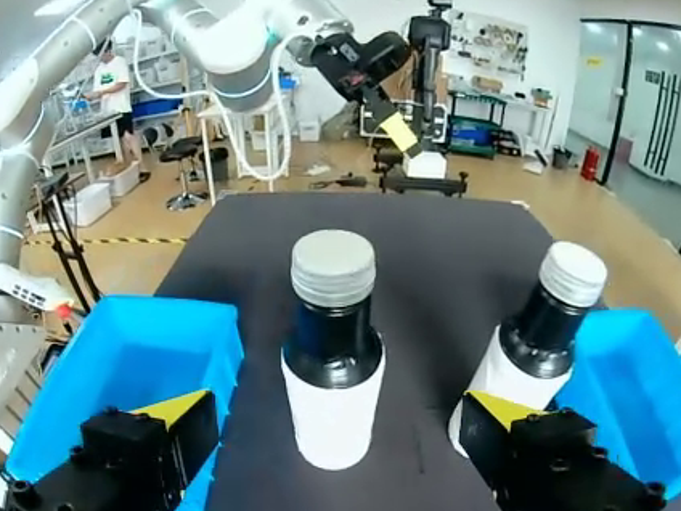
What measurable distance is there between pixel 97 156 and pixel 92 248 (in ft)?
8.324

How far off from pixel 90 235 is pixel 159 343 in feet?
8.227

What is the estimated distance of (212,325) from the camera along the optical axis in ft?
1.022

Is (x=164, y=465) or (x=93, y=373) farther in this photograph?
(x=93, y=373)

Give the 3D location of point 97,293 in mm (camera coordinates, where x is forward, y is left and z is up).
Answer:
(1229, 1089, -147)

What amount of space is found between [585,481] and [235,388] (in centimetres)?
32.2

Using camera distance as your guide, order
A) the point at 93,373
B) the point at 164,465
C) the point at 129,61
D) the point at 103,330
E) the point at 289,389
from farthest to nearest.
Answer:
the point at 129,61 > the point at 103,330 > the point at 93,373 > the point at 289,389 > the point at 164,465

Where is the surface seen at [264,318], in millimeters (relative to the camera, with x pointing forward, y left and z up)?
(399, 92, -76)

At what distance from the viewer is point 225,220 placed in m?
0.607

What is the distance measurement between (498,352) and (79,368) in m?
0.367

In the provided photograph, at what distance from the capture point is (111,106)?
8.254ft

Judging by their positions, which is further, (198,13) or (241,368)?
(198,13)

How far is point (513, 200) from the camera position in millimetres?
2716

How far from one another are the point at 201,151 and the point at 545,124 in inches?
171.83

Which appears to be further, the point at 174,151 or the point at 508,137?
the point at 508,137

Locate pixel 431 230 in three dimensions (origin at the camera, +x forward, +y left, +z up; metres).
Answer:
(0.582, -0.158, 0.045)

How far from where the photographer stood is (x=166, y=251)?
1.907 meters

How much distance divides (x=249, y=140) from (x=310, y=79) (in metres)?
1.233

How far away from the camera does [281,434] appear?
0.271 meters

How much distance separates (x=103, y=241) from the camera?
2.027 metres

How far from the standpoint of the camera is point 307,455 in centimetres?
24.2

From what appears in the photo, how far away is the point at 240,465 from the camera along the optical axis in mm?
242

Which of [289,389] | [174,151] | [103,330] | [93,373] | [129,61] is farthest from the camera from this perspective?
[129,61]
